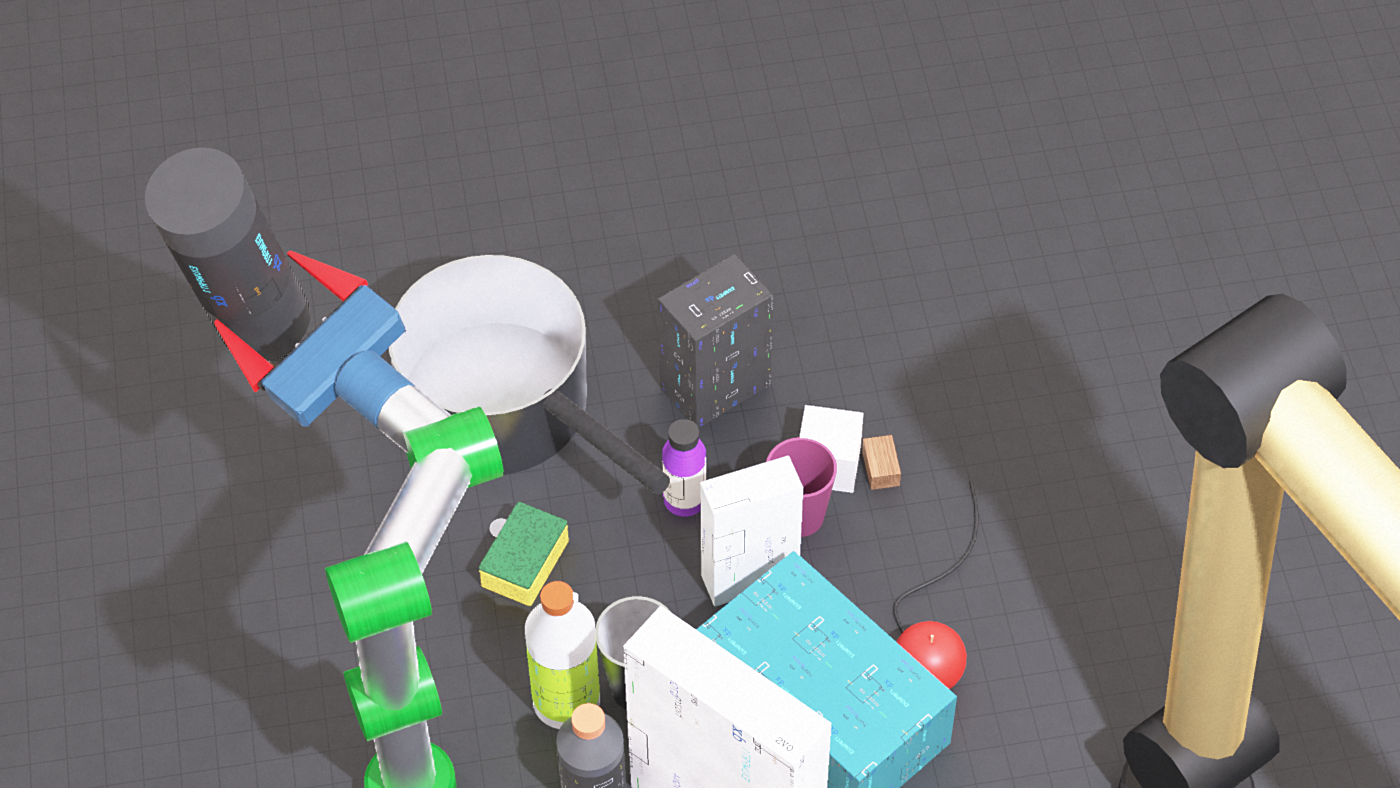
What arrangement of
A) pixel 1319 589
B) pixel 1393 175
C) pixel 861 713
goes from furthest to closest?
pixel 1393 175, pixel 1319 589, pixel 861 713

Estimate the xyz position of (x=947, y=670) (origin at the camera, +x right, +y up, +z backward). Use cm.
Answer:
(23.7, -26.5, -275.2)

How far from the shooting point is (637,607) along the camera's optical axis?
2.744 meters

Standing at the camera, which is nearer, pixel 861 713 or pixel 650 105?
pixel 861 713

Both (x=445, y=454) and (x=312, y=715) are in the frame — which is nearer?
(x=445, y=454)

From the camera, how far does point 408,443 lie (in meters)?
2.491

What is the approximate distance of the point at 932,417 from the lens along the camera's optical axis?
2982 mm

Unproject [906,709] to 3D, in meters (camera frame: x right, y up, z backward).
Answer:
(0.193, -0.295, -2.680)

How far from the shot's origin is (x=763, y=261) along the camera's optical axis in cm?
309.9

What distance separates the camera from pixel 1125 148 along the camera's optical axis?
3185mm

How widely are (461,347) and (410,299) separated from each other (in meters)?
0.110

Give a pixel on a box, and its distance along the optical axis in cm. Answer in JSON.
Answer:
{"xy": [713, 717], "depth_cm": 249.5}

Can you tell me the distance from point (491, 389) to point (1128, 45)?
853 mm

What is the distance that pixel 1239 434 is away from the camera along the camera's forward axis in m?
2.168

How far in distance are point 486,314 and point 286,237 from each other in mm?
254

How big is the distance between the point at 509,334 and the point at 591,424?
9.89 inches

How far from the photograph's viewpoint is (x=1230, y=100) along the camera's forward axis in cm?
322.4

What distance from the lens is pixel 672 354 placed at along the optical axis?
2.921 metres
